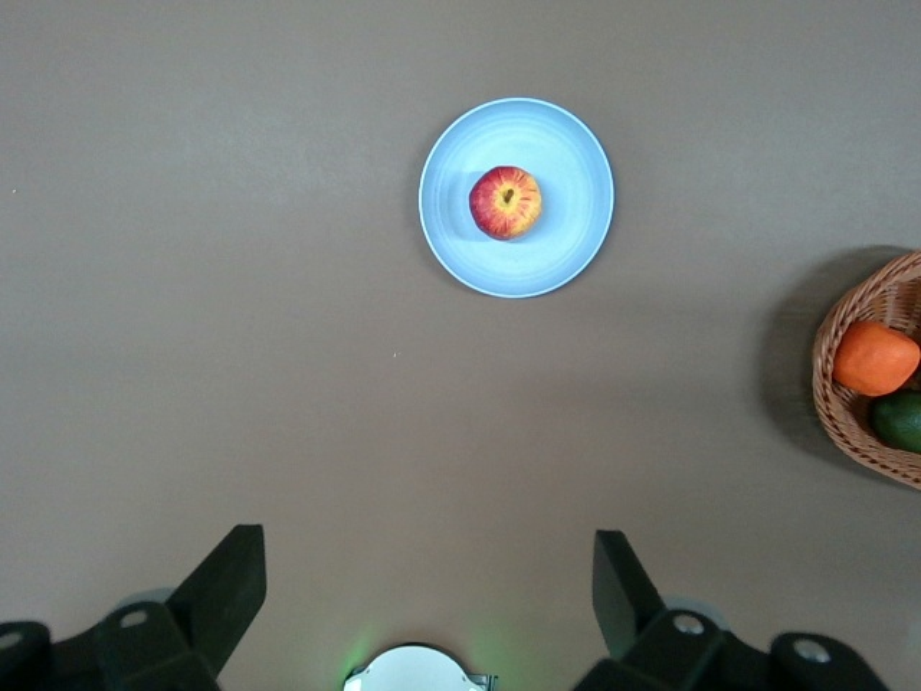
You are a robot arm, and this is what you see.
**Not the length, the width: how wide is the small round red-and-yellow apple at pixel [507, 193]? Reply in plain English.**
Somewhere near 6.9 centimeters.

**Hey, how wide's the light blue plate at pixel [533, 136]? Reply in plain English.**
About 19.9 centimeters across.

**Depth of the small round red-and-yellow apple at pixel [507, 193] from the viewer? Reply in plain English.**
Close to 53.2 centimeters.

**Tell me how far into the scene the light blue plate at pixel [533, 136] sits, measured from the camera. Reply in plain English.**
Maybe 57.1 centimeters.

